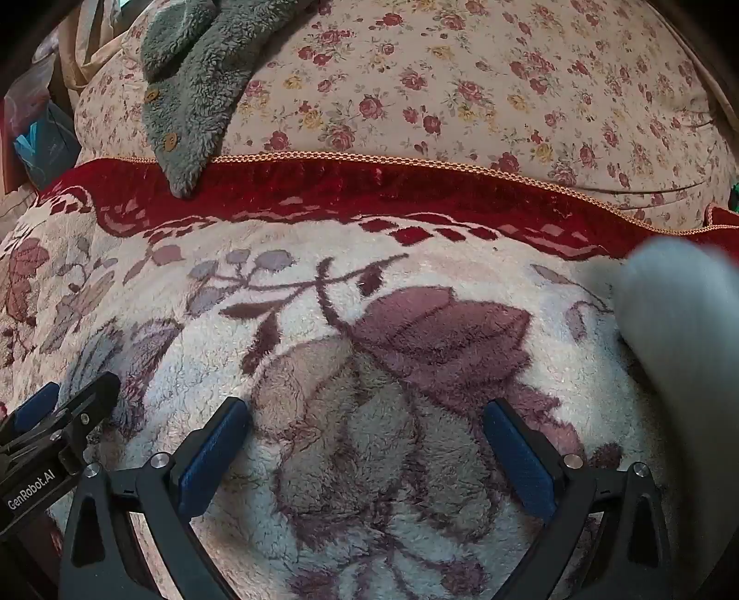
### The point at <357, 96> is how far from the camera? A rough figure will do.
24 cm or so.

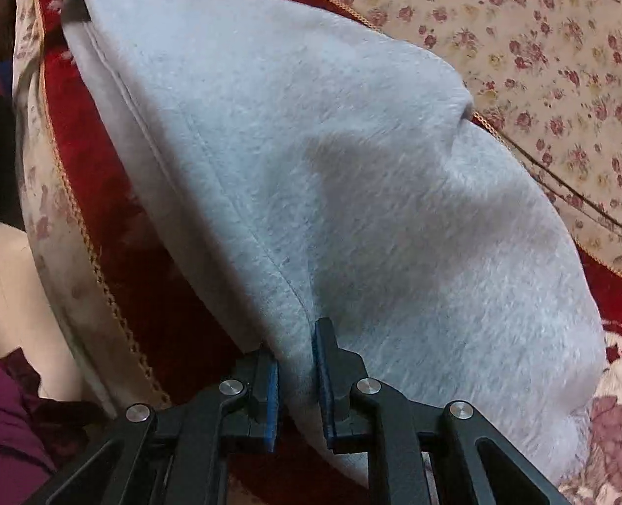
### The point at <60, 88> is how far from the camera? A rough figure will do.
19 cm or so.

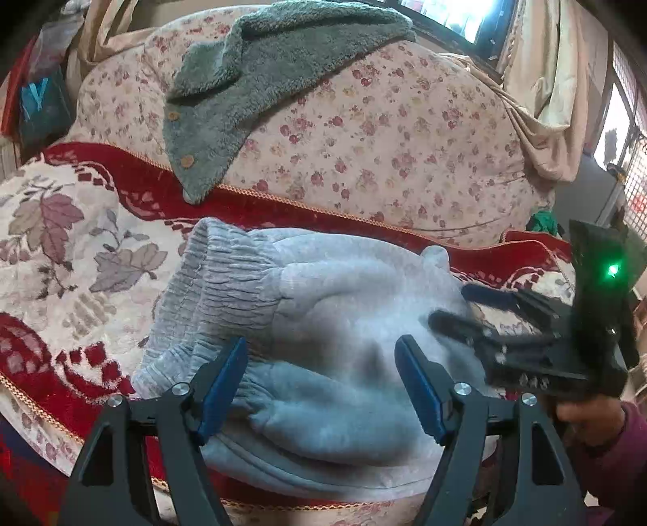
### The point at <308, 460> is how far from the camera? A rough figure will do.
10 cm or so.

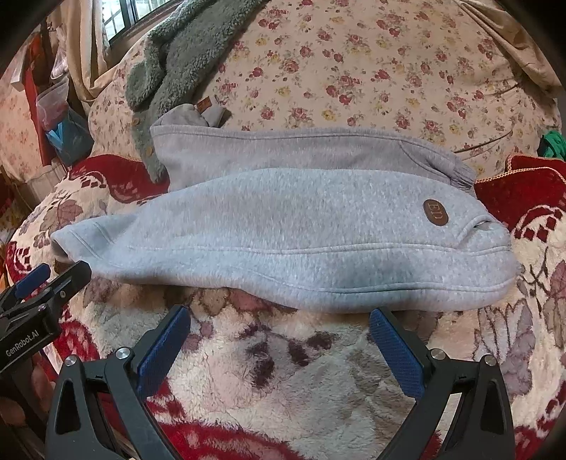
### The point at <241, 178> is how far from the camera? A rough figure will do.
26 cm or so.

